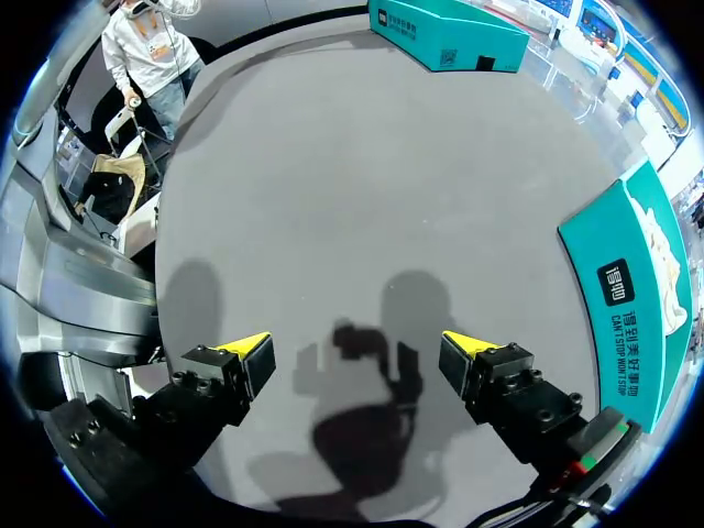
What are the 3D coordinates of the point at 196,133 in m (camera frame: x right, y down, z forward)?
(-0.362, -0.270, 0.381)

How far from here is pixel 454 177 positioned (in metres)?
0.284

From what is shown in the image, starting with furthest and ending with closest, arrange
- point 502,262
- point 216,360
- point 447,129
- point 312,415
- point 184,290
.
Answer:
1. point 447,129
2. point 184,290
3. point 502,262
4. point 312,415
5. point 216,360

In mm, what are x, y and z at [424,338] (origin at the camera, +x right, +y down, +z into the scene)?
(71, 90, 229)

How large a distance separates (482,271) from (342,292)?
0.163 m

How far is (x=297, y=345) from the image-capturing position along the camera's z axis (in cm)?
23.7

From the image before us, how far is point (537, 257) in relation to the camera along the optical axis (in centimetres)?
24.0

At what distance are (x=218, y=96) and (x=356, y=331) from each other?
25.26 inches

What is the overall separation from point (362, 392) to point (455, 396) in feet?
0.340

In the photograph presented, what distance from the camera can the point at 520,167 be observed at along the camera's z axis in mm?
281

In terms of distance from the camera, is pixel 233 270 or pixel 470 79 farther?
pixel 470 79

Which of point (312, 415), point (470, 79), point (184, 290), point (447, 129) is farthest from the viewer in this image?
point (470, 79)

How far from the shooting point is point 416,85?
35.6cm

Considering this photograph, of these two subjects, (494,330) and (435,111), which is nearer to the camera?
(494,330)

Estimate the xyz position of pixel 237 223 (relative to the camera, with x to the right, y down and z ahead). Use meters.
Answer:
(-0.167, -0.041, 0.292)

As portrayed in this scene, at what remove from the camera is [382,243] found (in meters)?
0.265

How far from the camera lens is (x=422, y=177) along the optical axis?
0.943ft

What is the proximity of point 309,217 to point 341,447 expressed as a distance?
11.08 inches

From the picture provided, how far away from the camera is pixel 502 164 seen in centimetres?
28.5

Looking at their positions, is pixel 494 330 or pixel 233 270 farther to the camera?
pixel 233 270

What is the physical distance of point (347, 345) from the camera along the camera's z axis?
0.767 feet

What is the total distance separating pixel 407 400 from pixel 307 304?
15.4cm

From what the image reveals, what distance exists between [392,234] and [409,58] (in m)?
0.462
